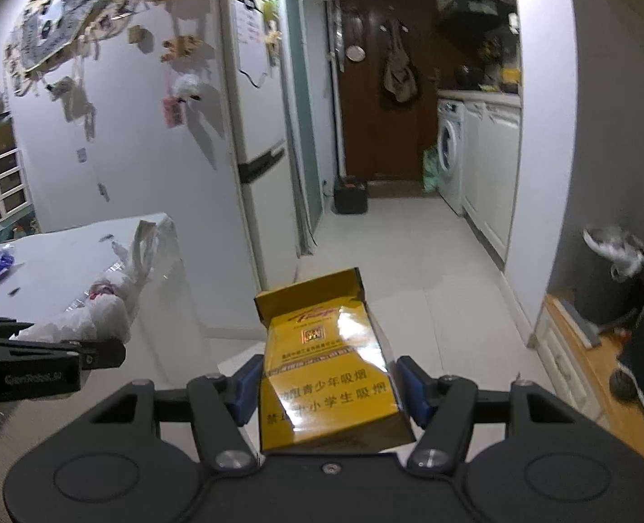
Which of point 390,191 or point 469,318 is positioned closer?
point 469,318

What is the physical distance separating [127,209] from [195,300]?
0.461m

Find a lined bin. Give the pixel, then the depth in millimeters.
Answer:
[611, 278], 728 millimeters

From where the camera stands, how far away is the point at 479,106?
5.246 feet

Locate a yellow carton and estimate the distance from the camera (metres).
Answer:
(328,373), 0.112 metres

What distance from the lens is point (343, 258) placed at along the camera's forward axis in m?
1.897

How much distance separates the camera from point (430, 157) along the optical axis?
269.3 cm

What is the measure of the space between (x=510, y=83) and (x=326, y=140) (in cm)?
168.1

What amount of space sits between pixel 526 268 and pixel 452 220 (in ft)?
3.692

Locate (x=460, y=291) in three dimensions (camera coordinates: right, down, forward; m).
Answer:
(0.655, 0.139, 1.509)

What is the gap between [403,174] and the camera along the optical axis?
2994mm

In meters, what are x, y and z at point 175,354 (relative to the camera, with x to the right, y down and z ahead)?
(-0.244, 0.152, 0.509)

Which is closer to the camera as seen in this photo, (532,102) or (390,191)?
(532,102)

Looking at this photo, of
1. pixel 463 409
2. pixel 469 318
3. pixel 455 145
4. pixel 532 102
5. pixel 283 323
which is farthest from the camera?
pixel 455 145

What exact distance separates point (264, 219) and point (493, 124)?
1.218 metres

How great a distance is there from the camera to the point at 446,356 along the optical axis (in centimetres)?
115.8

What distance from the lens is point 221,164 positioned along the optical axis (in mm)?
1029

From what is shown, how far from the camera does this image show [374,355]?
115 millimetres

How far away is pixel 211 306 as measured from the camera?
1.314 metres
